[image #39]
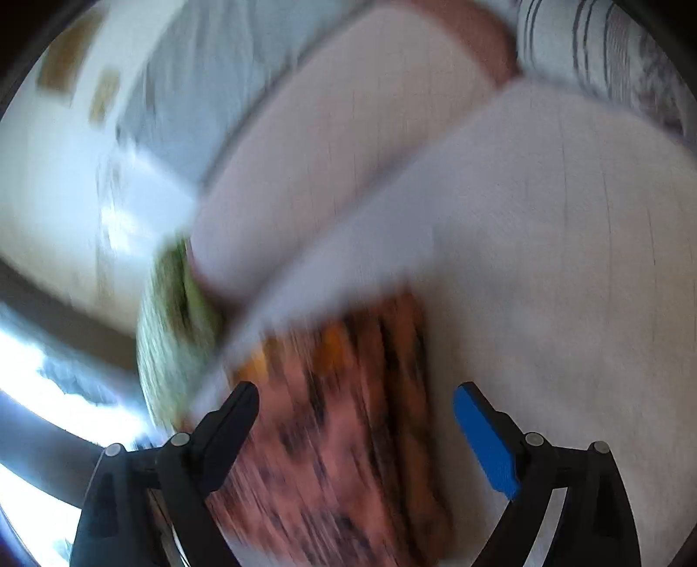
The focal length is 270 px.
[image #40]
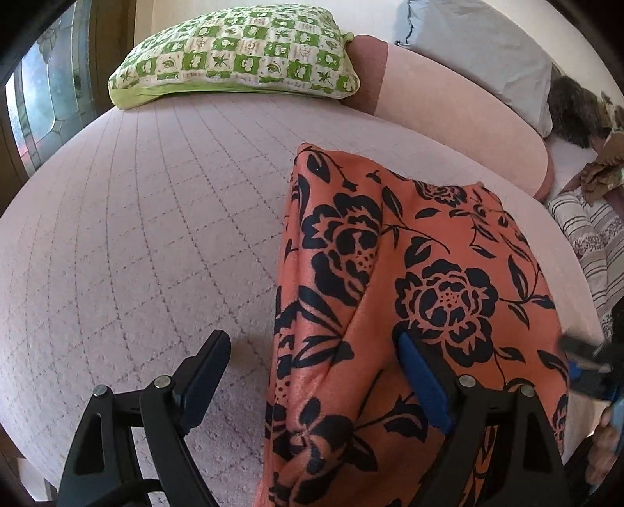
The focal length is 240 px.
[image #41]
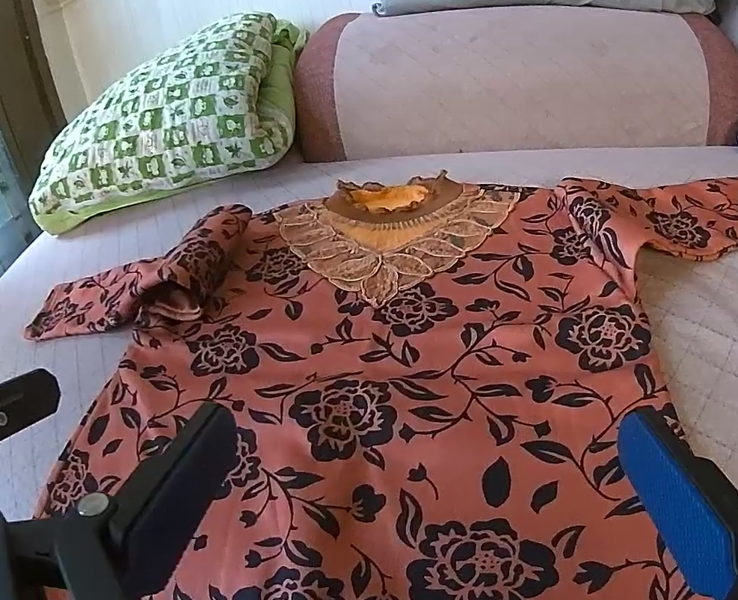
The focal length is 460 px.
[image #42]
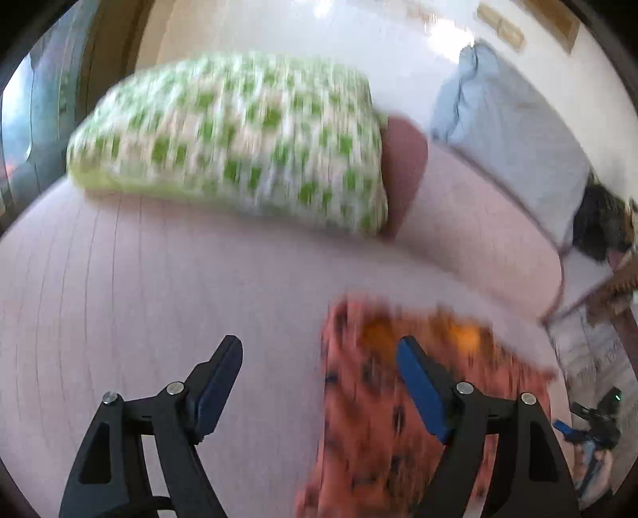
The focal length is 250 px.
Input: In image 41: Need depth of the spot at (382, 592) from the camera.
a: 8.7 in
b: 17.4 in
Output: a
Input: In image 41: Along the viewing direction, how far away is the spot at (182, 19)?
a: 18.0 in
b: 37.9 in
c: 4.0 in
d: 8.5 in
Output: b
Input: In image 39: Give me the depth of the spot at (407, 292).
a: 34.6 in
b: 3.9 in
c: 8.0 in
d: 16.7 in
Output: c
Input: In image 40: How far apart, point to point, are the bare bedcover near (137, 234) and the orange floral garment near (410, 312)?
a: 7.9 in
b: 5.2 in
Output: a
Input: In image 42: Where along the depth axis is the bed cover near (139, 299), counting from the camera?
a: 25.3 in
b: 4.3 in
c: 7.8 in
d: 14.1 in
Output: c
